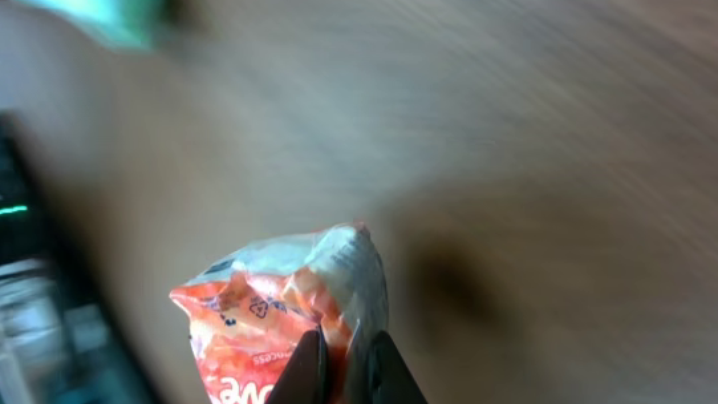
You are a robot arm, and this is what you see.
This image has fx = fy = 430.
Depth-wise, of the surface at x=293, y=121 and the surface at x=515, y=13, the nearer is the surface at x=515, y=13.
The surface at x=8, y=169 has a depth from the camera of 0.405 metres.
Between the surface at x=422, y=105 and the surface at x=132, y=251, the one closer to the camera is the surface at x=422, y=105.
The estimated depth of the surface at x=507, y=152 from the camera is 0.101 metres.
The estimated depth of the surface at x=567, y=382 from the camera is 0.106 metres.
